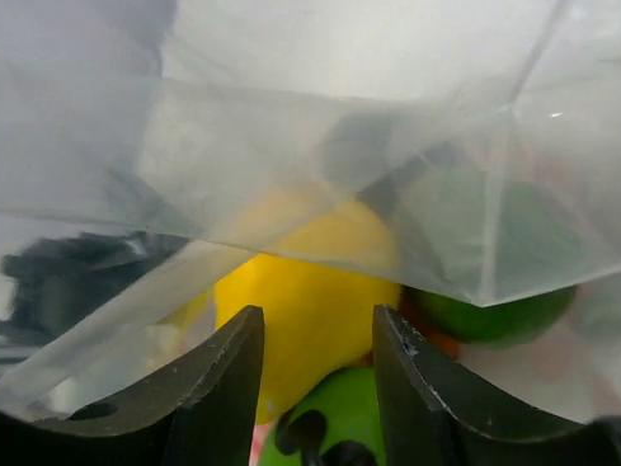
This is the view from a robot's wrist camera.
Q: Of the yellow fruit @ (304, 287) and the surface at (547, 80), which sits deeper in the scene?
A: the surface at (547, 80)
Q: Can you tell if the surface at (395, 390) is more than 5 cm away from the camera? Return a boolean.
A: true
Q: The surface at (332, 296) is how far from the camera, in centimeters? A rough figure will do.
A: 16 cm
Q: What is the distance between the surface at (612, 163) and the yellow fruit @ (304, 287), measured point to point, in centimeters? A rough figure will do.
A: 14 cm
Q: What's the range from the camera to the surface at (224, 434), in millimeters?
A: 91 mm
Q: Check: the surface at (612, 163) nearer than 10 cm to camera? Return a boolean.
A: false
